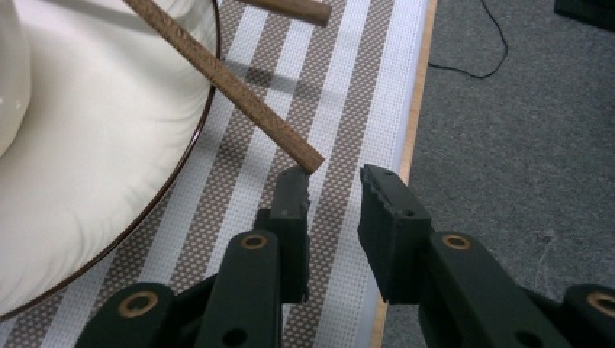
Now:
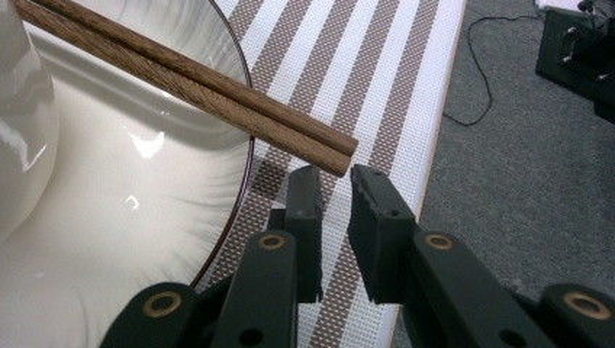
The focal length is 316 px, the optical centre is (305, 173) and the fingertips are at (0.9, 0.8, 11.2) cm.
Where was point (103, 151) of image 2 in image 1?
[80, 87]
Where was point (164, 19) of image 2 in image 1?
out of view
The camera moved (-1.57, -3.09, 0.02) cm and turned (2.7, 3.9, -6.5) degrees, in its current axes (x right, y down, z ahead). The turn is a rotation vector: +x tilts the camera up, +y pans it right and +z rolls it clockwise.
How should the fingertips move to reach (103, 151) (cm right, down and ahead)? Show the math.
Match in image 1: (80, 87)
Lens distortion: small
Corrected for the turn = (80, 87) rotated by (-2.7, -3.9, 6.5) degrees = (60, 72)
Disparity in y = 72 − 151 = -79 px
Pixels from centre = 72 − 173 = -101 px
Depth = (focal length × move down − pixels from centre × move ahead) ÷ disparity = (316 × (-3.09) − (-101) × 0.02) ÷ (-79) = (-976.44 − (-2.02)) ÷ (-79) = -974.42 ÷ (-79) = 12.3 cm
Right of the camera = (x − centre x) × depth ÷ focal length = (103 − 305) × 12.3 ÷ 316 = -7.9 cm
Down from the camera = (y − centre y) × depth ÷ focal length = (151 − 173) × 12.3 ÷ 316 = -0.9 cm
Offset = (right, down, depth) − fingertips = (-7.9, -0.9, 12.3) − (0.9, 0.8, 11.2) = (-8.8, -1.7, 1.1) cm
Between the fingers? no
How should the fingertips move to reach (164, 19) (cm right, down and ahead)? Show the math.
Match in image 1: out of view, so can't triangulate
Depth by eye ≈ 13.3 cm
Right of the camera = (x − centre x) × depth ÷ focal length = (164 − 305) × 13.3 ÷ 316 = -5.9 cm
Down from the camera = (y − centre y) × depth ÷ focal length = (19 − 173) × 13.3 ÷ 316 = -6.5 cm
Offset = (right, down, depth) − fingertips = (-5.9, -6.5, 13.3) − (0.9, 0.8, 11.2) = (-6.8, -7.3, 2.1) cm
Between the fingers? no
